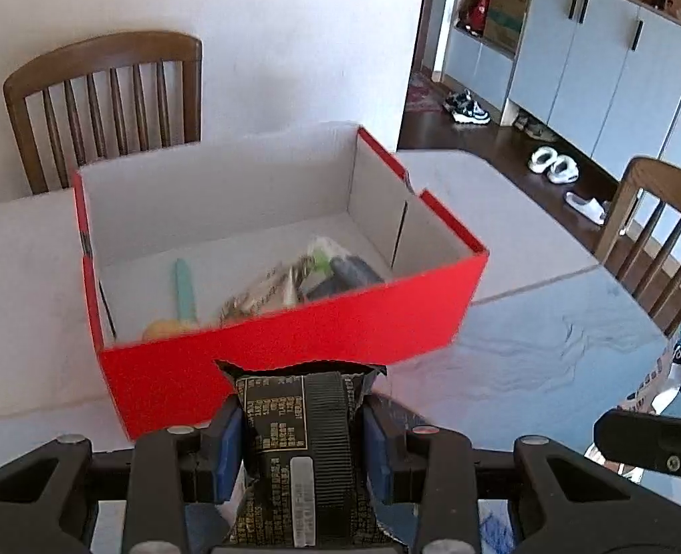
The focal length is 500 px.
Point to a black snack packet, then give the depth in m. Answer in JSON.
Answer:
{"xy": [301, 443], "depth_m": 0.129}

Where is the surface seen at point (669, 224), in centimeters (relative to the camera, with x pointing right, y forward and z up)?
(142.1, 180.4, 22.8)

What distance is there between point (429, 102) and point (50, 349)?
274.0 centimetres

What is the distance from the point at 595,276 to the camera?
53.6 centimetres

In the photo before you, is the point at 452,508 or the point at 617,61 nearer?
the point at 452,508

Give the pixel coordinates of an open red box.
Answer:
[281,356]

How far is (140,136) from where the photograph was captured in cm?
108.8

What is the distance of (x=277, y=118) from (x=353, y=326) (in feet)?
3.49

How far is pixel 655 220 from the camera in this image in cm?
84.1

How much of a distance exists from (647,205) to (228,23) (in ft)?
6.10

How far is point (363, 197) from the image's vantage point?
20.19 inches

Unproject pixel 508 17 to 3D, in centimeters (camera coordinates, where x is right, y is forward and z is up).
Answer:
(94.4, 237.1, 140.9)

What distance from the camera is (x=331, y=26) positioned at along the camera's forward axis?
116.1 cm

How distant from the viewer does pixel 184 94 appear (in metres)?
1.06

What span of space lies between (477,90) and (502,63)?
0.29 meters

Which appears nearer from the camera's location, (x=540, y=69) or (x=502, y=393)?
(x=502, y=393)

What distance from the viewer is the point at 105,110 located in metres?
1.01

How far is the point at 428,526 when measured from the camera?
0.219 ft

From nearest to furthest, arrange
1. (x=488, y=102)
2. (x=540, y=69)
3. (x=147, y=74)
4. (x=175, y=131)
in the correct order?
(x=147, y=74)
(x=175, y=131)
(x=540, y=69)
(x=488, y=102)
